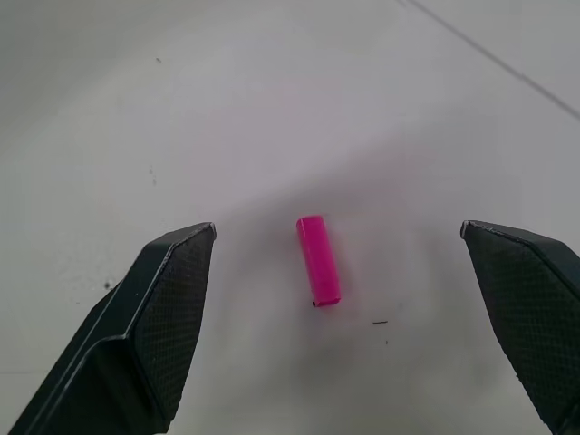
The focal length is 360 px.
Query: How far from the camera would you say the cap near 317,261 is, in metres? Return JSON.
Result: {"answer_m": 0.122}
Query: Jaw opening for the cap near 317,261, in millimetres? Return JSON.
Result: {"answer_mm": 10}
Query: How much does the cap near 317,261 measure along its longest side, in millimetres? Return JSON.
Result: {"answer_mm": 32}
